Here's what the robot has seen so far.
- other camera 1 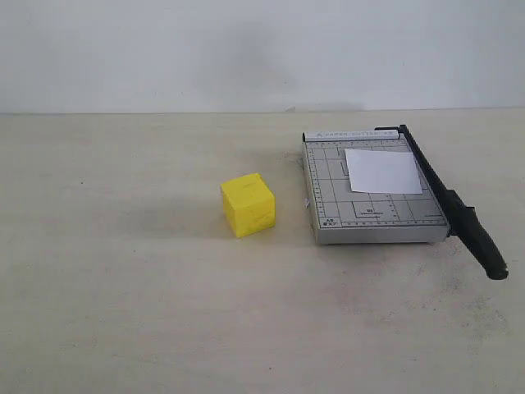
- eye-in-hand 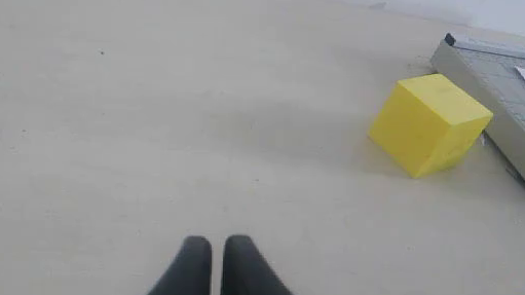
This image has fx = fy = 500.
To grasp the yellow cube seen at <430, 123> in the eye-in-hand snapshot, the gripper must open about eight centimetres.
